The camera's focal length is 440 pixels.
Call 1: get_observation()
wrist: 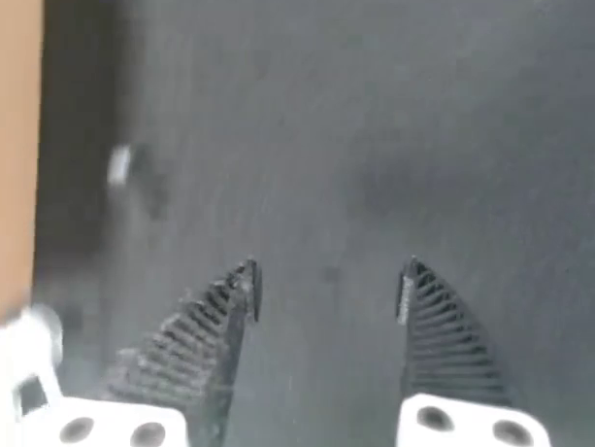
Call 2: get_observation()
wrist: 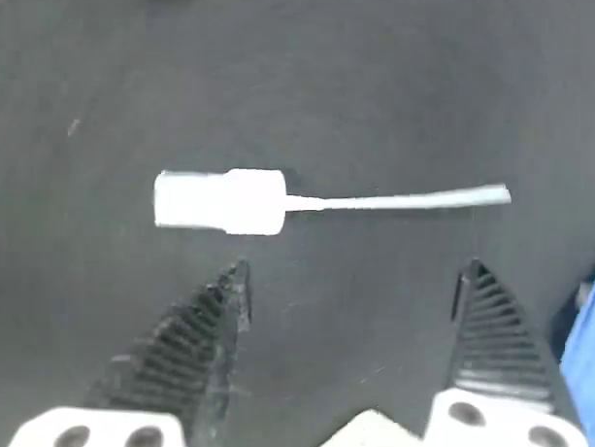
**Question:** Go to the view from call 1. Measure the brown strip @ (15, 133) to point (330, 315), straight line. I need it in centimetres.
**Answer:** around 13.3 cm

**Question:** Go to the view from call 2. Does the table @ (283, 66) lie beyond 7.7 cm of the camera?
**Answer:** yes

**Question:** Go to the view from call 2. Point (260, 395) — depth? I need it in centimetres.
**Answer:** around 20.9 cm

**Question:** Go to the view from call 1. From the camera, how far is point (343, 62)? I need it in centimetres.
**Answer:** around 16.2 cm

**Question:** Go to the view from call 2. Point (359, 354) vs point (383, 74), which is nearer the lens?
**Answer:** point (383, 74)

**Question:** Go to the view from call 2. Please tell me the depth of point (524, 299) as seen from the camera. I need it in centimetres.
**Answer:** around 23.9 cm

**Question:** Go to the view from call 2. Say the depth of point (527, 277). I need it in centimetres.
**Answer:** around 23.2 cm

